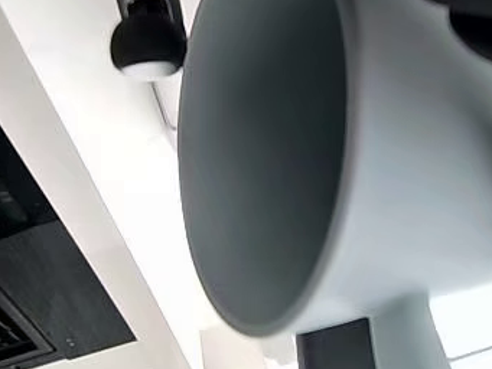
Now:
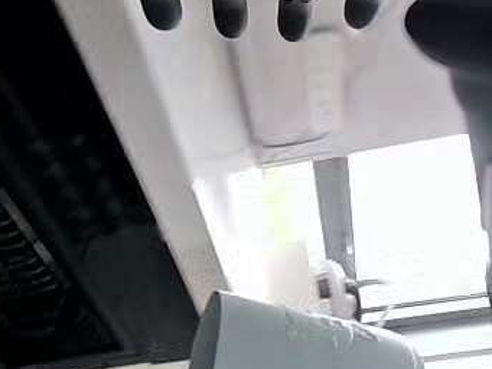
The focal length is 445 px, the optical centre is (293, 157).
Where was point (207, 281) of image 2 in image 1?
[117, 267]
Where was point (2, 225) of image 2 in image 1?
out of view
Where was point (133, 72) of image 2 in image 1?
[5, 57]
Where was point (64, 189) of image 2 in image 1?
out of view
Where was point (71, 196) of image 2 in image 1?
out of view
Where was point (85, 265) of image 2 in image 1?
out of view
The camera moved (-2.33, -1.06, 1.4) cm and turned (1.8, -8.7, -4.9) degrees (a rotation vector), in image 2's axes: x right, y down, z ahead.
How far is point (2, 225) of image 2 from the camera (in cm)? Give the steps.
Match in image 1: out of view, so can't triangulate
Depth ~ 38.2 cm
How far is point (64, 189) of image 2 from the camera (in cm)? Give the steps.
Match in image 1: out of view, so can't triangulate
Depth ~ 35.8 cm
